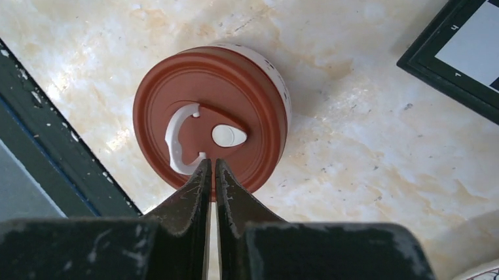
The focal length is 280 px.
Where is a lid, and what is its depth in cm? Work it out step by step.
Pixel: (208, 109)
Edges: (134, 114), (286, 122)
Apparent size = sqrt((286 - 134)**2 + (122 - 114)**2) = 152 px
Actual size ~ 11.2 cm
Depth = focal length * actual size / apparent size = 280 * 11.2 / 152 = 20.6 cm
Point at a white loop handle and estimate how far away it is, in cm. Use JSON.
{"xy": [187, 110], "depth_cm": 19.1}
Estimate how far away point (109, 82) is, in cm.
29.5
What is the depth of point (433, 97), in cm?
20.1
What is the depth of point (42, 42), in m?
0.306
